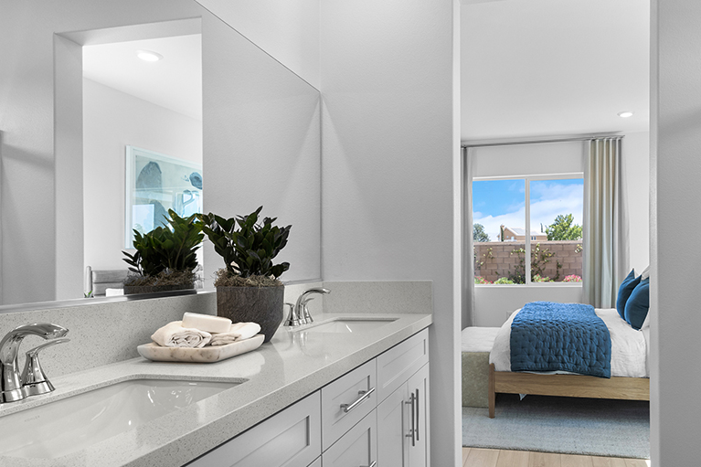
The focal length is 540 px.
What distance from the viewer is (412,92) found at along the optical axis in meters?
2.51

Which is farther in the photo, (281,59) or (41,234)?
(281,59)

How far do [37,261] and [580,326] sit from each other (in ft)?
11.0

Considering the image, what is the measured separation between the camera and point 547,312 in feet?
14.3

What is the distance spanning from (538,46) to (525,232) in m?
3.50

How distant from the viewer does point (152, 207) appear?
1.62m

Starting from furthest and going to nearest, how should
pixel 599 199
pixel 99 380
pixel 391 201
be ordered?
pixel 599 199 → pixel 391 201 → pixel 99 380

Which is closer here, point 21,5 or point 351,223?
point 21,5

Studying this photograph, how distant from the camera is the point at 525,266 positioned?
6.83 meters

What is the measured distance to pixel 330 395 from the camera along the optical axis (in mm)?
1283

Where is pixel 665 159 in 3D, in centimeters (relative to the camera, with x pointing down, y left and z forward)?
(-30, -129, 210)

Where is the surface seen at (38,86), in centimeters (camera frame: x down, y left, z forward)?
(-31, 65, 129)

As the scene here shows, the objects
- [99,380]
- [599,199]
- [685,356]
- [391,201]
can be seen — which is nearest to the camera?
[99,380]

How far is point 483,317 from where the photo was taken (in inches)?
273

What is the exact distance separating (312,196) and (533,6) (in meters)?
1.85

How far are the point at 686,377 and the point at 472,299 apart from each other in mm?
4932

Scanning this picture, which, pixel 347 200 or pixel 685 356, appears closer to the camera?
pixel 685 356

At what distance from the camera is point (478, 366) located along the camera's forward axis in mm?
3874

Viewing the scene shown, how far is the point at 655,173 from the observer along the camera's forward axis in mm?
2146

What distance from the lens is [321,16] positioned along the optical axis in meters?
2.74

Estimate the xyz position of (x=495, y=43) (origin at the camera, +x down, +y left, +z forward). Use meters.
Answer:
(-1.30, -1.01, 3.76)

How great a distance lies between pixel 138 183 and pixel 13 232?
1.32 feet

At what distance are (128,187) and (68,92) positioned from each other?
0.27 meters
